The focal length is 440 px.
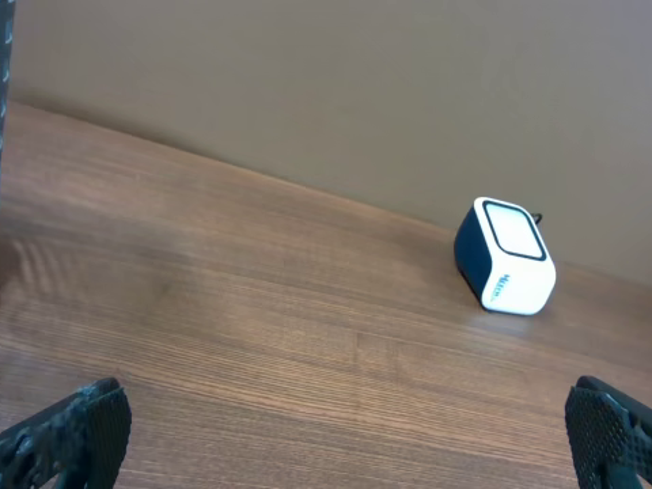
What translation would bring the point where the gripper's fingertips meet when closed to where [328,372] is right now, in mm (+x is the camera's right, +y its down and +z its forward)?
(-2, 65, 244)

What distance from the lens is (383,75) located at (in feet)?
1.79

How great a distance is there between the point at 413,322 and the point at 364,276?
0.246ft

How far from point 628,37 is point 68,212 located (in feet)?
2.12

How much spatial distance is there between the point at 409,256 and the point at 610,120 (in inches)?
12.90

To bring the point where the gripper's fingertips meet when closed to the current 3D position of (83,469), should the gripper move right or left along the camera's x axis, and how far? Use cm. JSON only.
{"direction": "left", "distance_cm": 5.0}

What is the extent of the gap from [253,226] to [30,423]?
41.9 centimetres

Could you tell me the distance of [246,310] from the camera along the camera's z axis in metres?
0.37

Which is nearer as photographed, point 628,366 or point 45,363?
point 45,363

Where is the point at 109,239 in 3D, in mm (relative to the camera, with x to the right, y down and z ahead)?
(-190, -4, 396)

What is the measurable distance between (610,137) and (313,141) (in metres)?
0.40

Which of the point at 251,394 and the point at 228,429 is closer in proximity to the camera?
the point at 228,429

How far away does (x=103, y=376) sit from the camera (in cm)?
28.6

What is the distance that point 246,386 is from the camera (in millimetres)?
306

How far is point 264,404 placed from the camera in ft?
0.98

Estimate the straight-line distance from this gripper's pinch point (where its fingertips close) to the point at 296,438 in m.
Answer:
0.21

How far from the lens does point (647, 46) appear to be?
513 millimetres

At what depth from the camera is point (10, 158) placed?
1.505 ft

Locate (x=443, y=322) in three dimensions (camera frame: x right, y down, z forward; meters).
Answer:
(0.120, 0.079, 0.442)

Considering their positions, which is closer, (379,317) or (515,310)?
(379,317)

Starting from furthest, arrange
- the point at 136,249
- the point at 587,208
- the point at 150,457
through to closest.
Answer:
the point at 587,208 → the point at 136,249 → the point at 150,457

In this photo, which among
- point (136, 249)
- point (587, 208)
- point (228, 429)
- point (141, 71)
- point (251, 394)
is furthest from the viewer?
point (587, 208)

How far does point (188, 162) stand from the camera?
22.66 inches

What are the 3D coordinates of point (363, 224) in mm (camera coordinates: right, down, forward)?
(49, -26, 575)

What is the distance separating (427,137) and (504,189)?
141 millimetres

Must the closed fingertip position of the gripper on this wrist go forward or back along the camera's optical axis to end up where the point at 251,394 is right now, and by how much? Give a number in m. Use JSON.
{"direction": "forward", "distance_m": 0.207}

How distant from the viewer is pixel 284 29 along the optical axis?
526mm
